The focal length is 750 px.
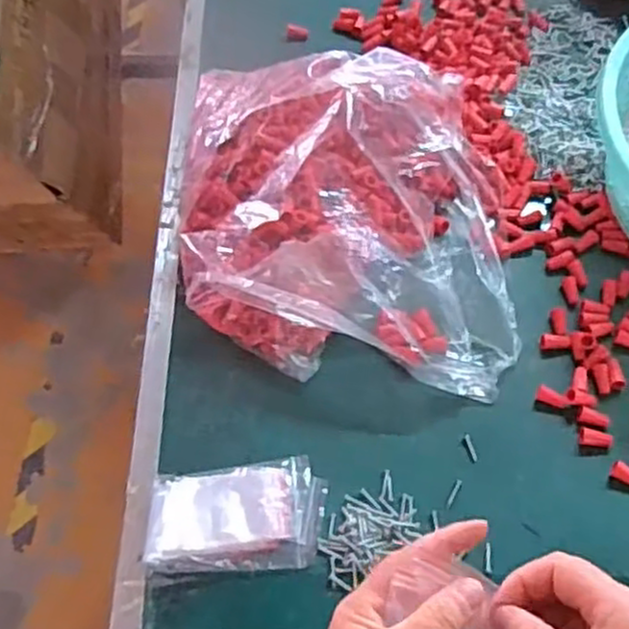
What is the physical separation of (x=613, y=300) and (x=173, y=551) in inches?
15.16

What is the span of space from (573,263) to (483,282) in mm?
85

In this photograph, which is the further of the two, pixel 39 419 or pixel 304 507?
pixel 39 419

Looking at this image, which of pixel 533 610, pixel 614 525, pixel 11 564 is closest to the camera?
pixel 533 610

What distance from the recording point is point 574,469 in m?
0.53

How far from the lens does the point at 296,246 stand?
0.59 metres

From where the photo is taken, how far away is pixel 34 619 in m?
1.24

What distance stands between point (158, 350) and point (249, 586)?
20.2 centimetres

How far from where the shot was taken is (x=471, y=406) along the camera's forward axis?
0.56 m

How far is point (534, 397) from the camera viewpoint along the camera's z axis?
0.56 m

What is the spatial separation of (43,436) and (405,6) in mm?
1017

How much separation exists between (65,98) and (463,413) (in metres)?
1.04

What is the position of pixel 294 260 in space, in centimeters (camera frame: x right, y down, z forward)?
(-1.4, -4.3, 58.7)

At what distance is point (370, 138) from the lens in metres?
0.62

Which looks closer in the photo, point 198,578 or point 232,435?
point 198,578

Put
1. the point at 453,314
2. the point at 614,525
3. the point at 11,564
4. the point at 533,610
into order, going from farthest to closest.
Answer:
the point at 11,564, the point at 453,314, the point at 614,525, the point at 533,610

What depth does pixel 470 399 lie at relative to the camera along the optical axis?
1.836ft

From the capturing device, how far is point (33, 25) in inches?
48.19

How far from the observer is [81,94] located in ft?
4.51

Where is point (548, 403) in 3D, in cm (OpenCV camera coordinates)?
(17.7, 6.7, 55.1)

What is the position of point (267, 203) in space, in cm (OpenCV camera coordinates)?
(-3.6, -8.8, 59.5)

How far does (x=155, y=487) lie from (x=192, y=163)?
29.2cm
